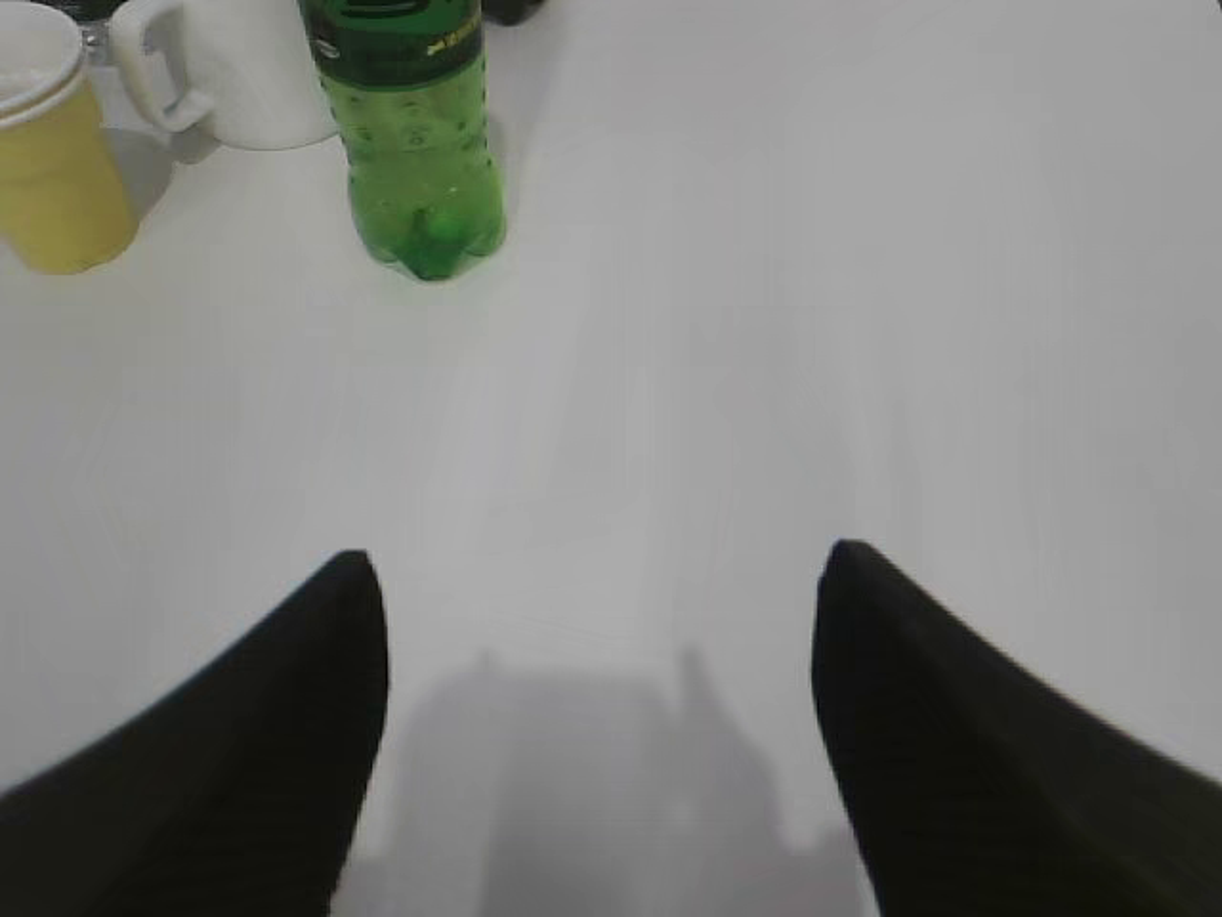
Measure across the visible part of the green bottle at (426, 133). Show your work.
Actual span ≈ 4.8 cm
Edge pixels: (342, 143), (488, 127)
Apparent span = sqrt((488 - 342)^2 + (143 - 127)^2) = 147 px
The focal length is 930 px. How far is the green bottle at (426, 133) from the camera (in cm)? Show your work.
Distance = focal length * actual span / apparent span = 930 * 4.8 / 147 = 30.4 cm
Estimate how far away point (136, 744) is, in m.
0.08
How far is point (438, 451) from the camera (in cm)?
30.1
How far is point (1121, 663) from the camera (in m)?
0.26
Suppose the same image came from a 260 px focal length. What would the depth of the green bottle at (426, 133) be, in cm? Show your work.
Distance = focal length * actual span / apparent span = 260 * 4.8 / 147 = 8.5 cm
